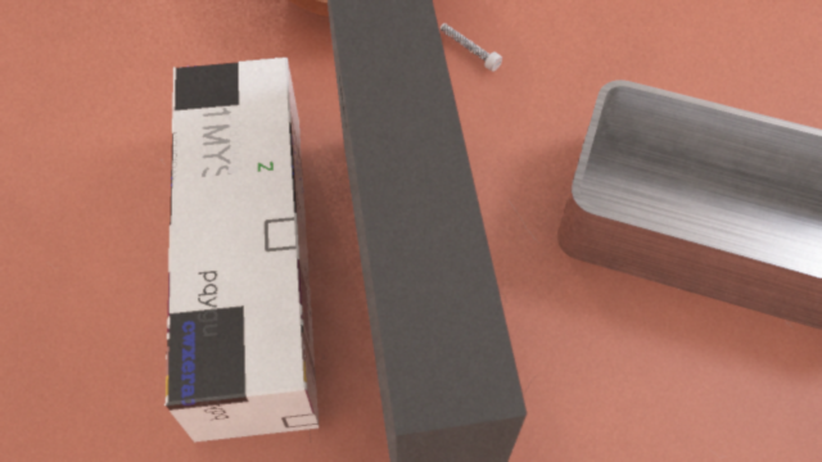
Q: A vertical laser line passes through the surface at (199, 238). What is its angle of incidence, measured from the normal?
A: 0°
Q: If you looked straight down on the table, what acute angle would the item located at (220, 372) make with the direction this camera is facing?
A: 7°
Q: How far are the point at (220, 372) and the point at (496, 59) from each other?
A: 19 centimeters
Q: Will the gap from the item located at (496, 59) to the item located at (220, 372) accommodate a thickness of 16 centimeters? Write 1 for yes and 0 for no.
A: 0
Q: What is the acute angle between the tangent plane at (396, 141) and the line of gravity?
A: 90°
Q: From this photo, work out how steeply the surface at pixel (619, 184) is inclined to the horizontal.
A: 0°
